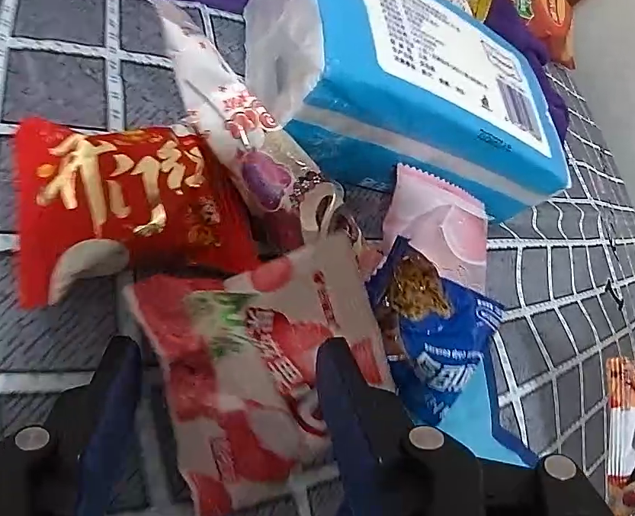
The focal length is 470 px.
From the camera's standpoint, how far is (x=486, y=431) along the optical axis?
191mm

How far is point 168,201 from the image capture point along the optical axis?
4.69 inches

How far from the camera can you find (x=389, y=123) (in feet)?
0.511

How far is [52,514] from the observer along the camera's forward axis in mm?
58

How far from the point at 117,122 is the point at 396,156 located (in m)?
0.102

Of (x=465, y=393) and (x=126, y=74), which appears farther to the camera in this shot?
(x=465, y=393)

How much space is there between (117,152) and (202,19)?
100mm

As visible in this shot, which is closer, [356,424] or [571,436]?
[356,424]

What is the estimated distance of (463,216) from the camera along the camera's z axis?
0.613ft

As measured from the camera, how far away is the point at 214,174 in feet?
0.441

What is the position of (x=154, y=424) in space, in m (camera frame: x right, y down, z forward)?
(-0.042, 0.045, 0.114)

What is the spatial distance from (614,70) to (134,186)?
0.763 meters

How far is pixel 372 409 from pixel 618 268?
0.390 meters

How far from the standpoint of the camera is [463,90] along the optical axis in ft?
0.548

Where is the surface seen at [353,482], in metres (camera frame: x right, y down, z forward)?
(0.009, 0.044, 0.086)

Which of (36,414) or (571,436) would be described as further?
(571,436)

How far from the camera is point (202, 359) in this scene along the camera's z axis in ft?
0.379

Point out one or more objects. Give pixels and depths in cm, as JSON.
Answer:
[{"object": "strawberry-print packet", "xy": [237, 425], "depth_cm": 11.7}, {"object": "blue tissue box", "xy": [428, 59], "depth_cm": 15.8}, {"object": "red packet", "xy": [115, 197], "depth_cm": 11.0}]
